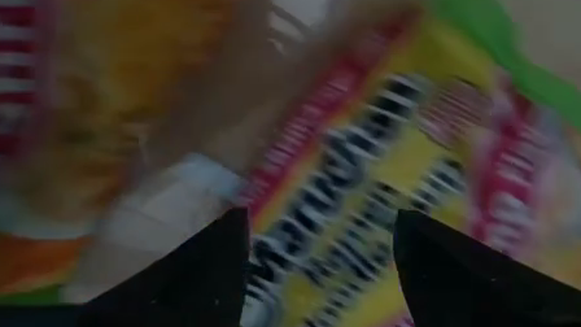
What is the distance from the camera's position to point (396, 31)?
13.6cm

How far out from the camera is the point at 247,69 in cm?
14.1

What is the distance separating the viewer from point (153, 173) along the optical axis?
6.13 inches

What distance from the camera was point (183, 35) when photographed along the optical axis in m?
0.13

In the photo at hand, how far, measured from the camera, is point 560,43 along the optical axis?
150mm

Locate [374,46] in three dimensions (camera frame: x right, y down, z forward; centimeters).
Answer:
(2.7, -3.8, 13.6)

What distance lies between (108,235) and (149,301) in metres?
0.11

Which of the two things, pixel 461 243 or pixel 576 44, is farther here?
pixel 576 44

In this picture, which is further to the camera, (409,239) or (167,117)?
(167,117)

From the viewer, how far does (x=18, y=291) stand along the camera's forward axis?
0.493 ft

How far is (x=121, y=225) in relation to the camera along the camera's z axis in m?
0.16

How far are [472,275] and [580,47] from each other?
12.7 cm

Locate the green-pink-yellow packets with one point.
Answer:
[388,165]

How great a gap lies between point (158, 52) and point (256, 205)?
0.196 feet

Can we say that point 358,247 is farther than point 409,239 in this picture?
Yes

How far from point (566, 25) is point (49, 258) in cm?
20.4

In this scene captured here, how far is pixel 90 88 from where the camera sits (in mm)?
131

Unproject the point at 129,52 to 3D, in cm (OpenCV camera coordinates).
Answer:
(-5.1, -3.5, 13.0)
